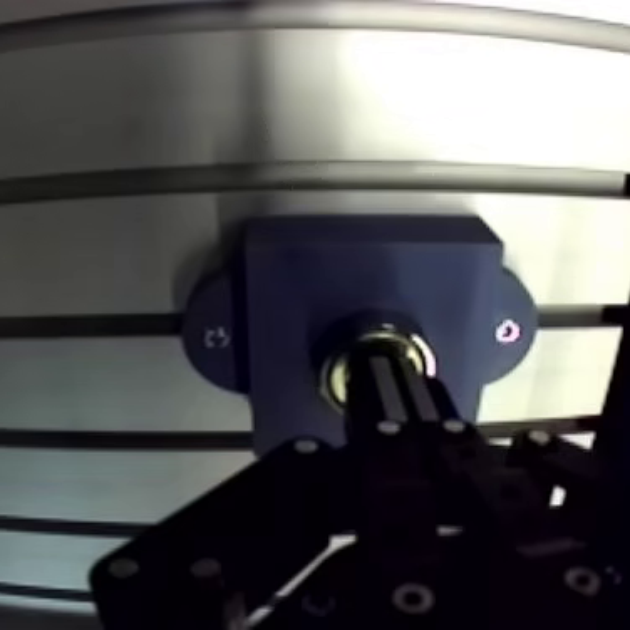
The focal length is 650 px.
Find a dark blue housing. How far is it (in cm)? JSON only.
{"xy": [362, 285], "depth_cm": 18.3}
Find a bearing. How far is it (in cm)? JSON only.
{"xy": [330, 377], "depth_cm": 18.6}
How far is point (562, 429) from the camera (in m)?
0.244
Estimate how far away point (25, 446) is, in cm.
24.2
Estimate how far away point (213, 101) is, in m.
0.180
